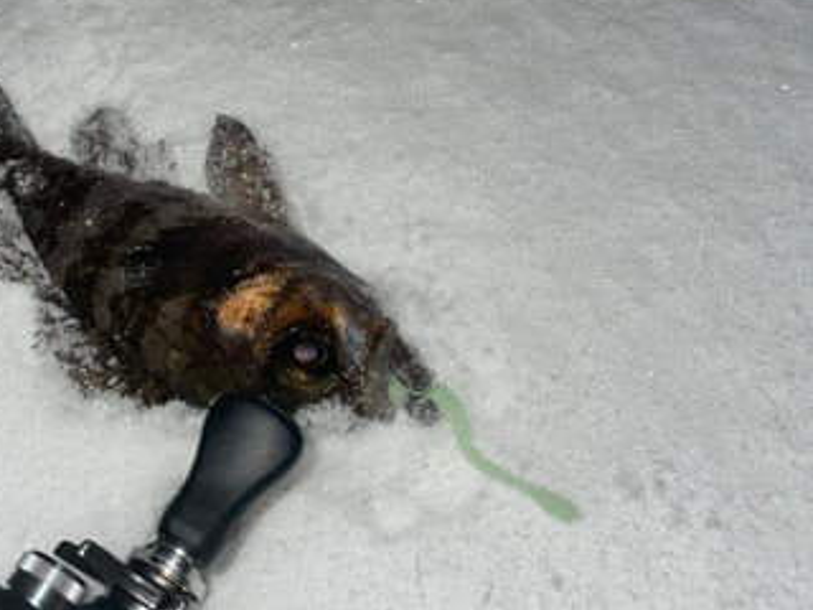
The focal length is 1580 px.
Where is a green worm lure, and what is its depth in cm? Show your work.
Pixel: (483, 463)
Edge pixels: (395, 379), (572, 522)
Apparent size = sqrt((572 - 395)^2 + (522 - 379)^2) = 228 px
True size ≈ 6.1 cm
Distance from the camera = focal length * true size / apparent size = 1580 * 6.1 / 228 = 42.3 cm
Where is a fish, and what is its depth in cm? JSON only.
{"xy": [166, 263], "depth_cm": 45.5}
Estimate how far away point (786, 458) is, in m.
0.42
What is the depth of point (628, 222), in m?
0.45
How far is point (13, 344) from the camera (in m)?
0.44
